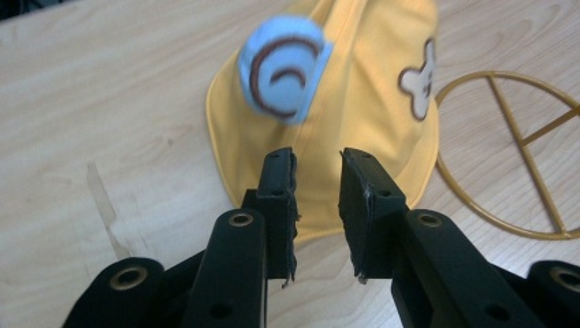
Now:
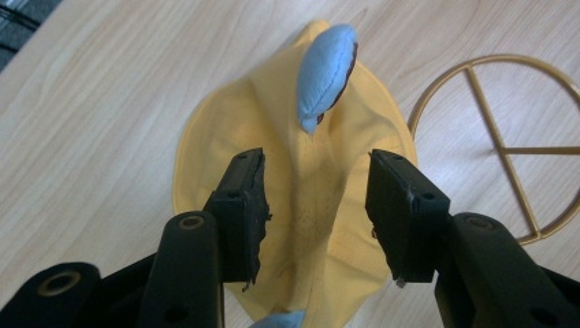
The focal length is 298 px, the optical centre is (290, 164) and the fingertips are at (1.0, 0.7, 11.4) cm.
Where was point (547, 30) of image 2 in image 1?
[566, 68]
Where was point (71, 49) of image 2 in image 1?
out of view
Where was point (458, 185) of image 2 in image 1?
[475, 162]
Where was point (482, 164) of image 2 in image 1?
[500, 152]
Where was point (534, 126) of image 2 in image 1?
[552, 135]
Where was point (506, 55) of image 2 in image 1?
[526, 76]
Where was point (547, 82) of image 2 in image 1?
[562, 106]
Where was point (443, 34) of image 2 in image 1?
[471, 51]
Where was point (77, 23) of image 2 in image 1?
out of view
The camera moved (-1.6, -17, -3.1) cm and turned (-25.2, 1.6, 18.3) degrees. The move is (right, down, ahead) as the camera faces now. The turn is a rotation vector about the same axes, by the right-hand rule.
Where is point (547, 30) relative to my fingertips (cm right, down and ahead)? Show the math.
Same point in image 1: (566, 68)
Lens distortion: small
With the camera's turn undone = (566, 68) rotated by (25.2, -1.6, -18.3) degrees = (571, -235)
Shift in y = -235 - 30 = -265 px
Pixels from centre = -235 - 164 = -399 px
Depth = (focal length * move down - pixels from centre * move ahead) / shift = (298 * (-17) - (-399) * (-3.1)) / (-265) = (-5066 - 1236.9) / (-265) = -6302.9 / (-265) = 23.8 cm
Right of the camera: about 20.8 cm
Down from the camera: about -10.8 cm
From the fingertips = (right, down, depth) - fingertips = (20.8, -10.8, 23.8) - (1.0, 0.7, 11.4) = (19.8, -11.5, 12.4) cm
Would closing now pinch that exact spot? no
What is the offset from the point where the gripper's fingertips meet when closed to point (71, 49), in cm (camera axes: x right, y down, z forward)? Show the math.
Same point in image 1: out of view, so can't triangulate
Estimated depth: about 24.3 cm
Right of the camera: about -18.0 cm
Down from the camera: about -9.5 cm
From the fingertips = (right, down, depth) - fingertips = (-18.0, -9.5, 24.3) - (1.0, 0.7, 11.4) = (-19.0, -10.2, 12.9) cm
Would closing now pinch that exact spot? no
